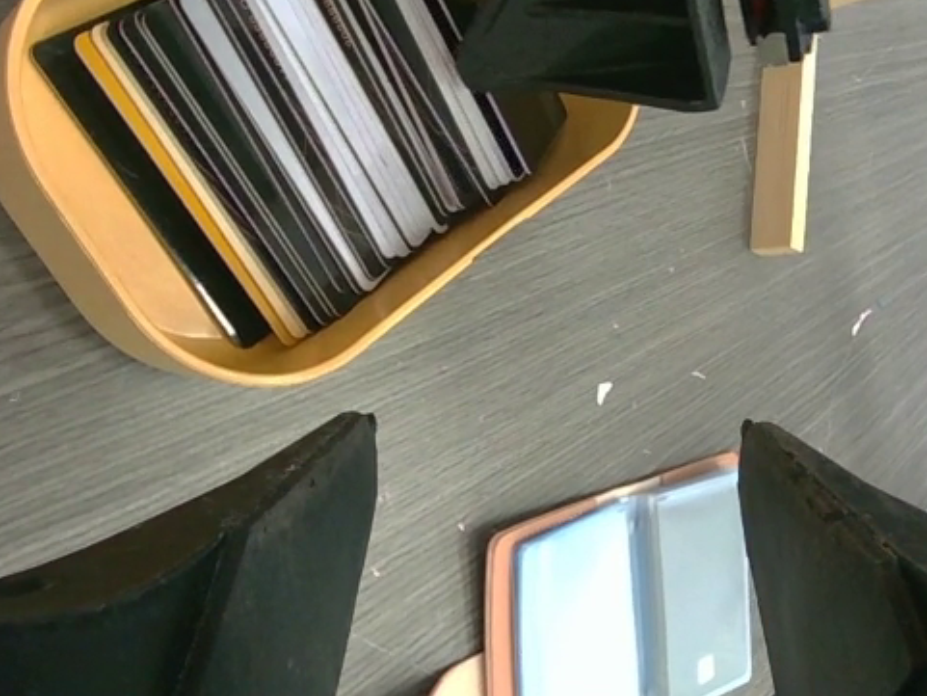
The oval tan tray at pixel 22,191 lies to the gripper's left.
The side of the gripper that the credit cards at pixel 313,116 is on is the left.
The camera is separated from the oval tan tray at pixel 22,191 by 165 millimeters.
In the gripper's forward direction, the gap from the tips to the credit cards at pixel 313,116 measures 100 millimeters.
